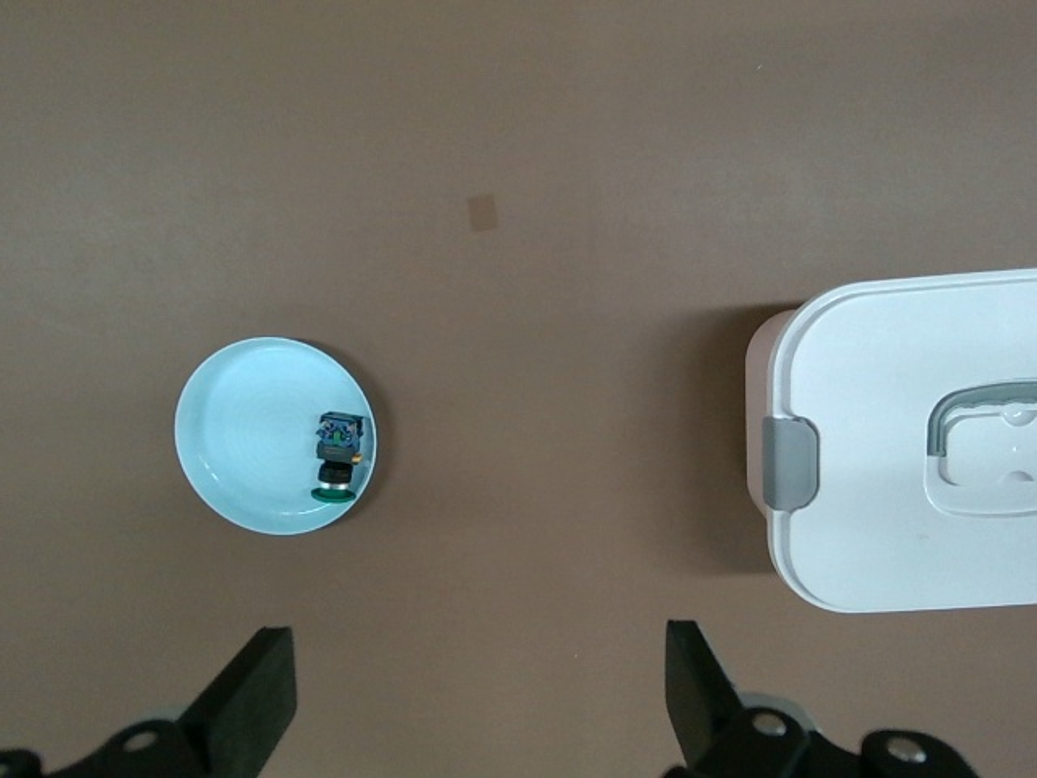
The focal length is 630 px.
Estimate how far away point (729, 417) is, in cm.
57.5
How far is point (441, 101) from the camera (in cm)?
53.1
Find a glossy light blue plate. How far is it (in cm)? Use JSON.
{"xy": [253, 401], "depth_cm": 57.4}
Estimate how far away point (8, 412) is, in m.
0.583
